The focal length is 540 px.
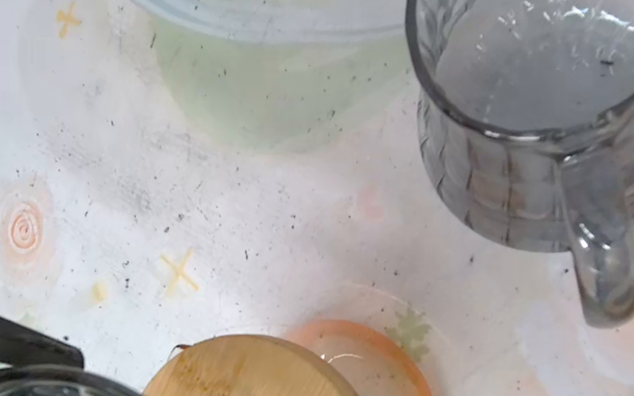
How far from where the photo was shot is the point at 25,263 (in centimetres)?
36.8

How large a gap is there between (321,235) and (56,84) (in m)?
0.224

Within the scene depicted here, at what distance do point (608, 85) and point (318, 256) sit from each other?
14.4 cm

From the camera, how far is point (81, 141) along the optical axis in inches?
14.30

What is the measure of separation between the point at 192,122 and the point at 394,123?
12.3cm

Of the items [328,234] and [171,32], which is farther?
[171,32]

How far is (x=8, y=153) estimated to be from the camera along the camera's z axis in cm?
39.4

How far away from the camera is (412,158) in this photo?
26.0 centimetres

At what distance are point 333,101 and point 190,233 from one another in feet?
0.347

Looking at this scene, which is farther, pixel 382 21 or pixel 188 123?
pixel 188 123

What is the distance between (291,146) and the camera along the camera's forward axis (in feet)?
0.956

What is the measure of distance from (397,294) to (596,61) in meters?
0.122

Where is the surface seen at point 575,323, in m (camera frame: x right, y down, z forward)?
(0.107, 0.049, 0.213)

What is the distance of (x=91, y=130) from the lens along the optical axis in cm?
36.1

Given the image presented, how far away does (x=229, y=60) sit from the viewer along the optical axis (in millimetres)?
320

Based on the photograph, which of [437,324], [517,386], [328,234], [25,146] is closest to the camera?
[517,386]

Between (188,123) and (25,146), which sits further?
(25,146)

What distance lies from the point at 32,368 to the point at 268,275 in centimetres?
15.7

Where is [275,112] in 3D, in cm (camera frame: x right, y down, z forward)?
(-2.2, -3.9, 30.0)

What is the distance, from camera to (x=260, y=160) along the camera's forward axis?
11.76 inches

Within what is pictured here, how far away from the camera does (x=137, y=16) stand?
35.8cm

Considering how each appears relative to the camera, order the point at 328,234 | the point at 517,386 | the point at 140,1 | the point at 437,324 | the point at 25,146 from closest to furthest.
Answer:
the point at 517,386
the point at 437,324
the point at 328,234
the point at 140,1
the point at 25,146

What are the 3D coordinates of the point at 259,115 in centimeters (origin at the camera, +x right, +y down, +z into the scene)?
(-3.1, -3.8, 30.4)
